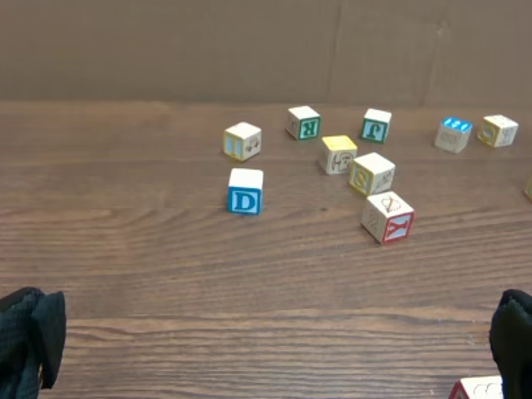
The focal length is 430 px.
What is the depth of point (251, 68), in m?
0.600
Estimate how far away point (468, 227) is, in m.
0.394
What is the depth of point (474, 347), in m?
0.282
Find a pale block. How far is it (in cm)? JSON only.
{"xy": [388, 212], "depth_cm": 35.7}
